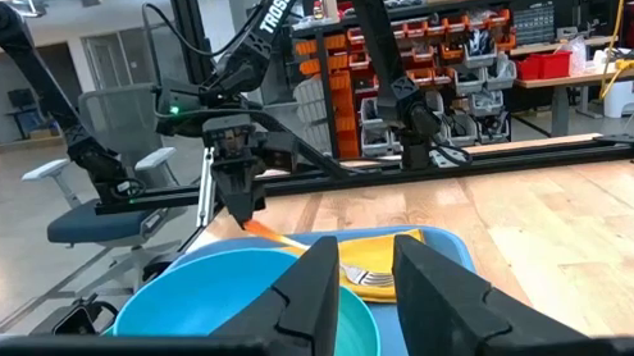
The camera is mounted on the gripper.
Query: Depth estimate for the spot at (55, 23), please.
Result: 4.93 meters
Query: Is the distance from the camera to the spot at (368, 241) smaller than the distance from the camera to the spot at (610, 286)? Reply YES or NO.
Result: NO
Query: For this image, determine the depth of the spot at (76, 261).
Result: 2.54 meters
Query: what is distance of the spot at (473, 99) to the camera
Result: 2.22 meters
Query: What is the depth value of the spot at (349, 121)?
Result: 2.66 meters
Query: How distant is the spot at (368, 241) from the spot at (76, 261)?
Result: 2.59 meters
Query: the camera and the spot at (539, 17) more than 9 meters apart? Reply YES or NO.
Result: NO
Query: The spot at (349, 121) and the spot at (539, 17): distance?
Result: 2.42 meters
